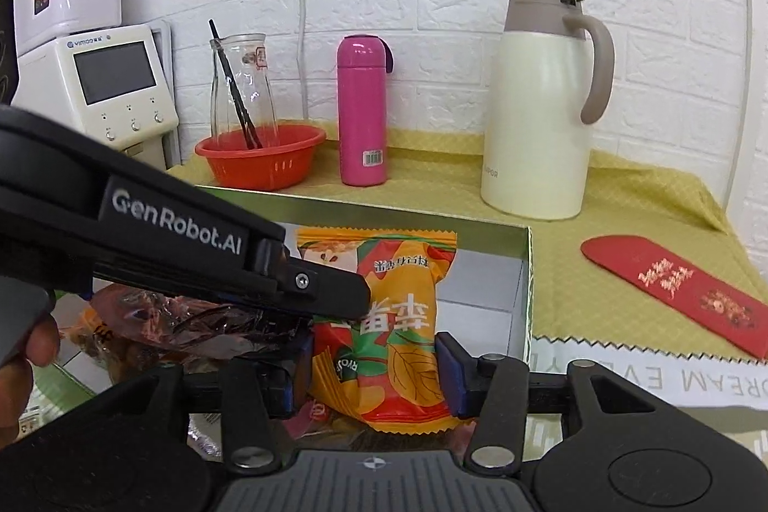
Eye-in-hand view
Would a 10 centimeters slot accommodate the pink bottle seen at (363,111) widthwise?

Yep.

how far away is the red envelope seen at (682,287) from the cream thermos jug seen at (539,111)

Approx. 23.6 centimeters.

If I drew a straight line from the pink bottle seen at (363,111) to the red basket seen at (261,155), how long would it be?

Approx. 14.2 centimeters.

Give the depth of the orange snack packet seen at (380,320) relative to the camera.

Approx. 14.3 centimeters.

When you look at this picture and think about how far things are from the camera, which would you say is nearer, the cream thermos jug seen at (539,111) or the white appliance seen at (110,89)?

The cream thermos jug.

